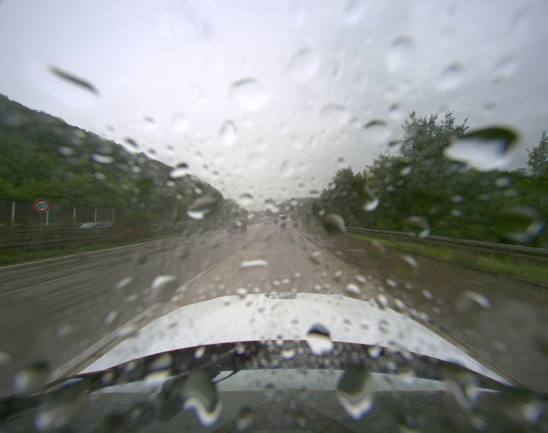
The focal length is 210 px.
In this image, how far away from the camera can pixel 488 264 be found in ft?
18.1

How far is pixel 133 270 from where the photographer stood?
6.26 metres

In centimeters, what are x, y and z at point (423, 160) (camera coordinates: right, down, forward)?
(1012, -374, 1425)

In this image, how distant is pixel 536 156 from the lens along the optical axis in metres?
16.4

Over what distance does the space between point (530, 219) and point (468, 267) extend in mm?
19392

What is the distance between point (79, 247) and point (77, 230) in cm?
161

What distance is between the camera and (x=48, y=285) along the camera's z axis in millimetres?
5055

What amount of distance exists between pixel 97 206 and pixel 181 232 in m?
29.4

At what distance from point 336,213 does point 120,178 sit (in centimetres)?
6472

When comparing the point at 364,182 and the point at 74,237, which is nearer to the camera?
the point at 74,237

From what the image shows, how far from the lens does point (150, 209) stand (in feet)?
190

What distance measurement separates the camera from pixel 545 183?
1541cm

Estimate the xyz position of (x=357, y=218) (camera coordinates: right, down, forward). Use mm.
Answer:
(11427, 407, 29348)

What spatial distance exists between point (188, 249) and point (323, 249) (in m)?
6.66

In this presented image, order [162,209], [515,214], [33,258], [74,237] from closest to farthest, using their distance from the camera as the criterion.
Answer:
[33,258] < [74,237] < [515,214] < [162,209]

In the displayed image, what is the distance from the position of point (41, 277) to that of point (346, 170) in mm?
35401

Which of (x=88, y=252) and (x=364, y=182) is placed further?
(x=364, y=182)

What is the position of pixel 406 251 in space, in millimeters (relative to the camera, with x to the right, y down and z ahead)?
(5574, 1532, 8882)

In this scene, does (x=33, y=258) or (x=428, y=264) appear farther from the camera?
(x=33, y=258)

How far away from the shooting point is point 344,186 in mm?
30718

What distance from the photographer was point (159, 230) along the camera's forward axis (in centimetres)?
2013

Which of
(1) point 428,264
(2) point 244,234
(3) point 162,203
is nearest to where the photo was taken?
(1) point 428,264

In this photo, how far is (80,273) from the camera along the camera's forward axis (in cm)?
601
